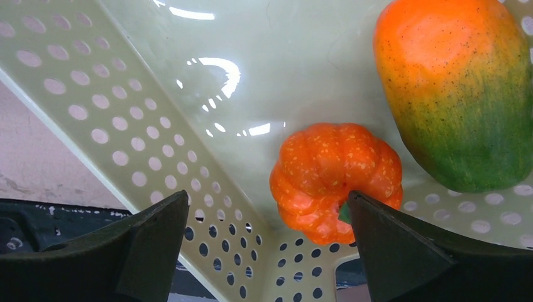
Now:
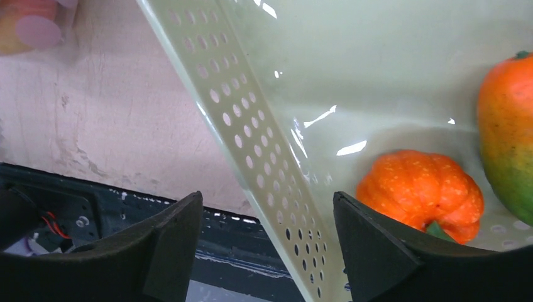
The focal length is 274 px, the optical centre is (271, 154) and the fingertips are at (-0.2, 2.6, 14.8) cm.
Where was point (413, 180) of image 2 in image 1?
[312, 159]
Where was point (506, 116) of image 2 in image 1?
[395, 66]
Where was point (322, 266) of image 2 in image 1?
[252, 262]
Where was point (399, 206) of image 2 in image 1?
[302, 191]
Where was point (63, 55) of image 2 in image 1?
out of view
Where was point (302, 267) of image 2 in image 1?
[212, 267]
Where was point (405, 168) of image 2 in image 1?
[305, 147]
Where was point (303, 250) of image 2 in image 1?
[218, 248]
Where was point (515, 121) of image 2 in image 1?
[404, 71]
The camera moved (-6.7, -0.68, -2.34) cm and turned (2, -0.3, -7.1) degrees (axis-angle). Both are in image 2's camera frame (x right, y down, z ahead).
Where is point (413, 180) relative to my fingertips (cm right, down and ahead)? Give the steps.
Same point in image 1: (312, 159)
Lens distortion: small
Corrected for the turn = (312, 159) rotated by (-2, 0.3, 7.1) degrees = (312, 174)
Disparity in x = 312 - 413 = -101 px
Pixels from centre = 312 - 271 = 41 px
Depth = (focal length · move right - pixels from centre · move ahead) / disparity = (274 · (-6.7) - 41 · (-2.34)) / (-101) = (-1835.8 - (-95.94)) / (-101) = -1739.86 / (-101) = 17.2 cm
Right of the camera = (x - centre x) · depth / focal length = (413 - 271) · 17.2 / 274 = 8.9 cm
Down from the camera = (y - centre y) · depth / focal length = (180 - 154) · 17.2 / 274 = 1.6 cm
Offset = (right, down, depth) - fingertips = (8.9, 1.6, 17.2) - (-0.2, 2.6, 14.8) = (9.1, -1.0, 2.4) cm
Between the fingers? no
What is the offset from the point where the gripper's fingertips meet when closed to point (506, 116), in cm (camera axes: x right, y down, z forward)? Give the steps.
Same point in image 1: (395, 66)
Lens distortion: small
Corrected for the turn = (395, 66) rotated by (-2, 0.3, 7.1) degrees = (405, 92)
Disparity in x = 405 - 506 = -101 px
Pixels from centre = 405 - 271 = 134 px
Depth = (focal length · move right - pixels from centre · move ahead) / disparity = (274 · (-6.7) - 134 · (-2.34)) / (-101) = (-1835.8 - (-313.56)) / (-101) = -1522.24 / (-101) = 15.1 cm
Right of the camera ≈ 13.1 cm
Down from the camera ≈ -2.2 cm
Offset = (right, down, depth) - fingertips = (13.1, -2.2, 15.1) - (-0.2, 2.6, 14.8) = (13.3, -4.8, 0.3) cm
Between the fingers? no
